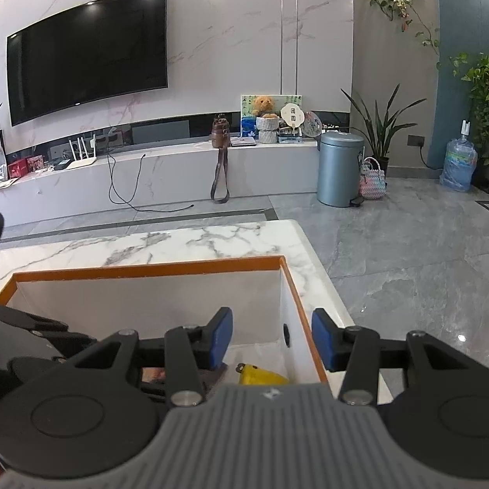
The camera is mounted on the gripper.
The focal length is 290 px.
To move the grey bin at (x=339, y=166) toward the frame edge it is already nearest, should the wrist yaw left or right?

Left.

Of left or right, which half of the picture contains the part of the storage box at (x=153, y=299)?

Left.

